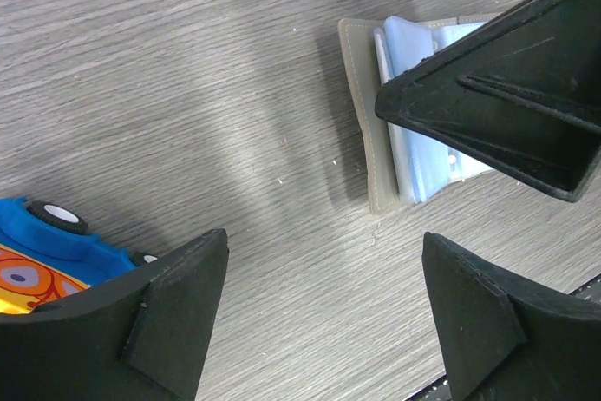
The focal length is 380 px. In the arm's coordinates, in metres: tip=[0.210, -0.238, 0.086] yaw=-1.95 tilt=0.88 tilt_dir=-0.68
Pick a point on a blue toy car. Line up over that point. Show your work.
Blue toy car: at (40, 229)
Where the gripper would land: (282, 220)
Error right in the picture ≈ -0.108 m
Error up in the picture ≈ 0.003 m
Picture right, in the arm's axes = (cos(yaw), sin(yaw)) = (cos(-1.95), sin(-1.95)) = (-0.370, -0.929)
Picture up, in the arm's axes = (-sin(yaw), cos(yaw)) = (0.929, -0.370)
Move = error right · picture right + error up · picture up = -0.108 · (-0.370, -0.929) + 0.003 · (0.929, -0.370) = (0.043, 0.099) m
New position = tip + move = (0.210, -0.238) + (0.043, 0.099) = (0.253, -0.139) m
Distance to move = √(0.043² + 0.099²) = 0.108 m
Lined up before moving (within 0.02 m)? 0.108 ≥ 0.02, so no
